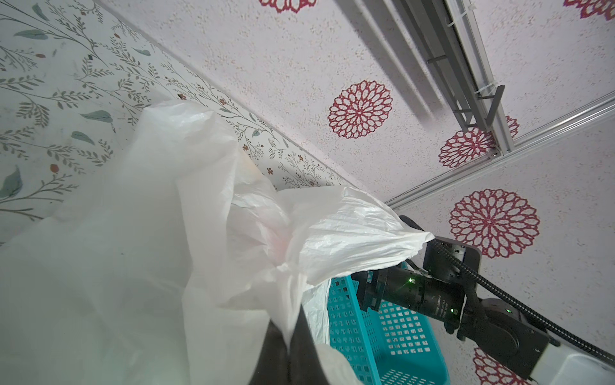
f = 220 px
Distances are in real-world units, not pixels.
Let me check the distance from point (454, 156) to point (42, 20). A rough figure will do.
102 centimetres
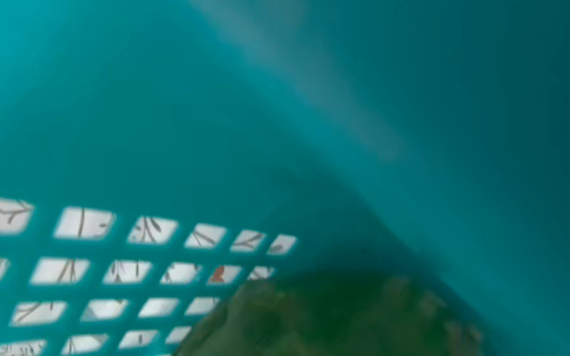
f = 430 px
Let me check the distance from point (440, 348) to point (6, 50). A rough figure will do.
8 centimetres
